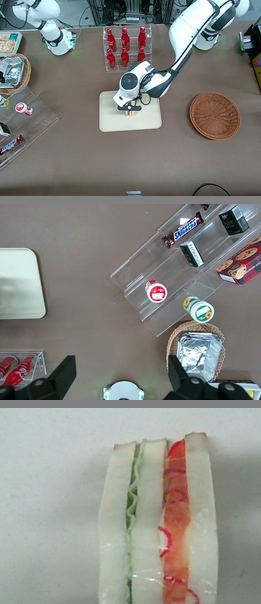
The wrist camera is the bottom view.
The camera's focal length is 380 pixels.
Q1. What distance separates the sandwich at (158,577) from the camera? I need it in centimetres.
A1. 13.9 centimetres

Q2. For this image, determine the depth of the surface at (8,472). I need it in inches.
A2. 8.4 inches

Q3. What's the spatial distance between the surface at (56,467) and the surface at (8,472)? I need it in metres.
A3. 0.026 metres

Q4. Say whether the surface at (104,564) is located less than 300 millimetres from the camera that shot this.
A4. yes

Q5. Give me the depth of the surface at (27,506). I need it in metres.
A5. 0.218 metres

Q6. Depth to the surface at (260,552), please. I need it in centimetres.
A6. 21.1 centimetres

